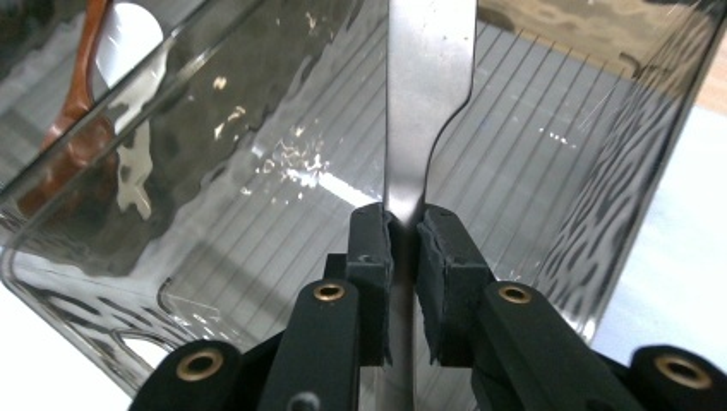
As far as I can tell, the point at (576,45) is 22 cm from the camera.
As far as I can tell, the point at (710,187) is 18 cm from the camera.
The point at (60,379) sits 17 cm from the camera.
The image puts the point at (664,295) at a depth of 16 cm.
The camera sees the point at (213,161) at a depth of 19 cm.
distance from the point at (213,161) to the point at (664,295) is roughly 22 cm
The vector from the point at (323,59) to the point at (576,45) has a length of 15 cm.
The vector from the point at (60,379) to the point at (263,59) has a length of 18 cm.
